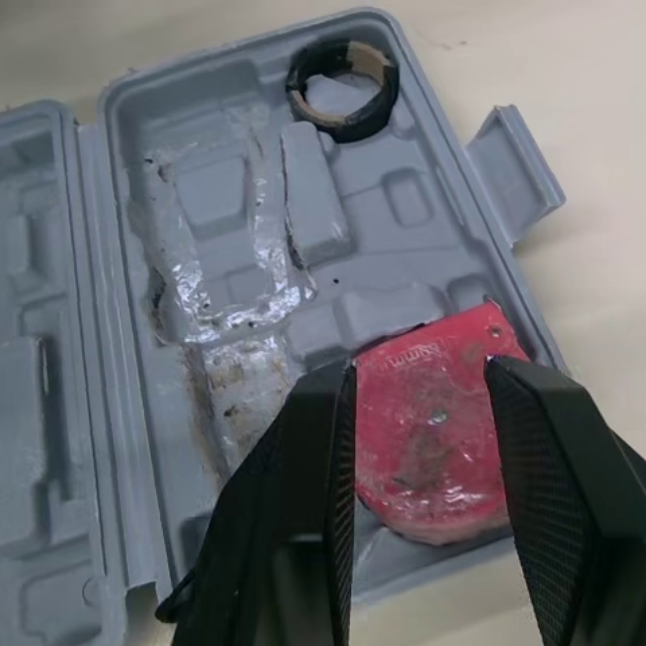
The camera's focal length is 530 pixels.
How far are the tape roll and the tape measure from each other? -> about 4.4 inches
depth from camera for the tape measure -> about 5.7 inches
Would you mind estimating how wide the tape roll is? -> about 1.7 inches
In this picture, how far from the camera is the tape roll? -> about 7.7 inches
